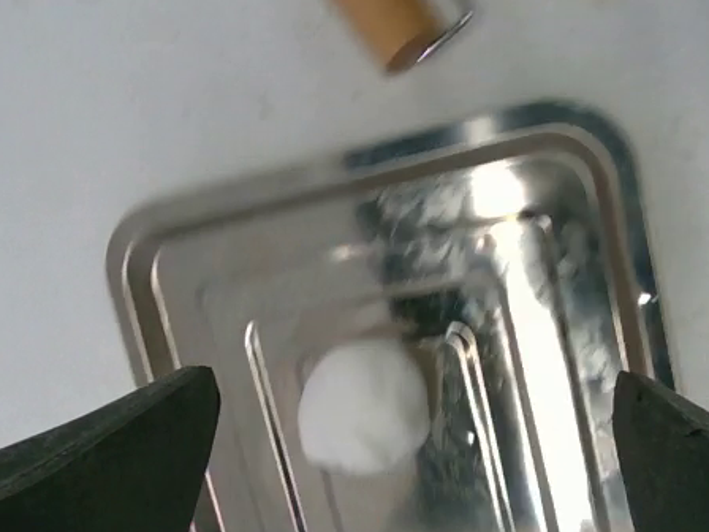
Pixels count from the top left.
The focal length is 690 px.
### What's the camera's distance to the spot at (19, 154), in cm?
I'd say 38.7 centimeters.

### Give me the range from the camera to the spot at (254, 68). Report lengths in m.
Depth: 0.332 meters.

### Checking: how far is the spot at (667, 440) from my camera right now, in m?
That's 0.107 meters.

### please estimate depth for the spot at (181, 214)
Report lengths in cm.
35.5 centimeters, roughly.

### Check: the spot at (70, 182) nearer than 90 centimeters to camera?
yes

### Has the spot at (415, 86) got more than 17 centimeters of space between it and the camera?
yes

